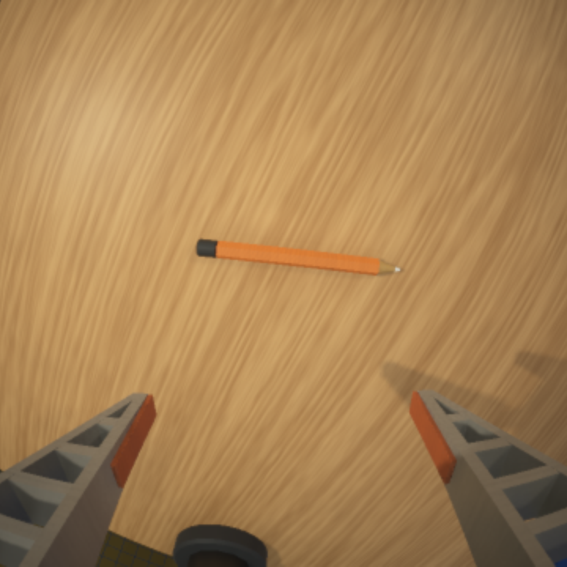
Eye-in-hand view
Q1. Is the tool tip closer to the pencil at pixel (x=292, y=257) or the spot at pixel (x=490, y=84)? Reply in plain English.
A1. The pencil at pixel (x=292, y=257) is the nearer one.

